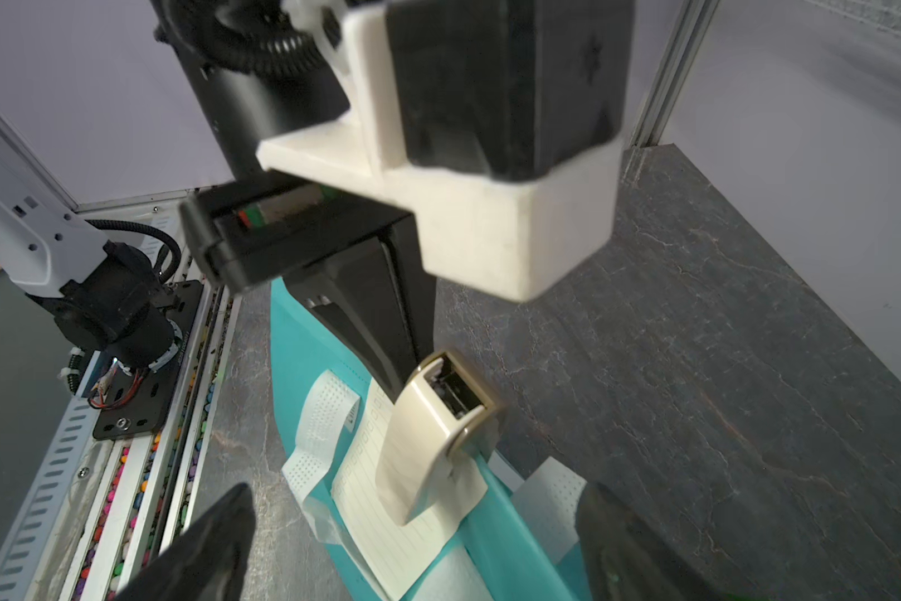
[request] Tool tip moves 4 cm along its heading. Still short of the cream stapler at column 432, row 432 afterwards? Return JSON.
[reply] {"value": false}
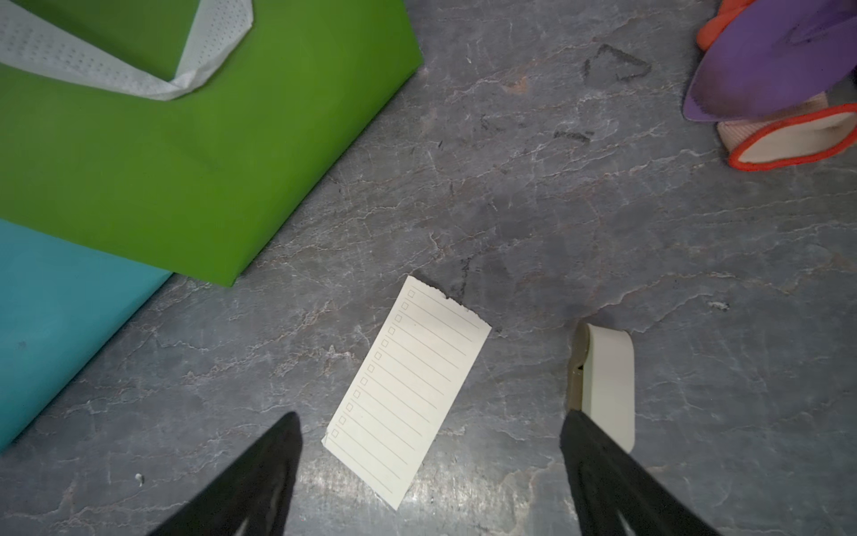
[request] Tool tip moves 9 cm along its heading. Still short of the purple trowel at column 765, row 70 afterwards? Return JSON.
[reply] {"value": true}
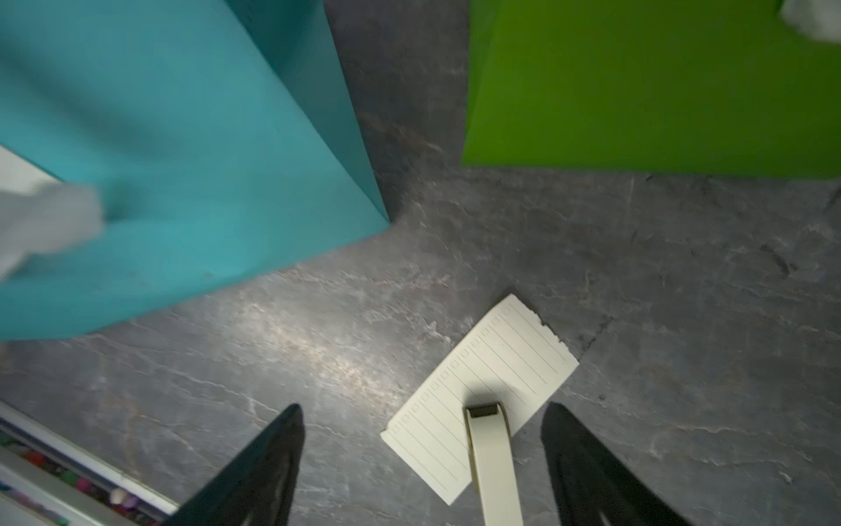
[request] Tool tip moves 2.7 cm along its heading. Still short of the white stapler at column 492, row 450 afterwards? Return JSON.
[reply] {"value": true}
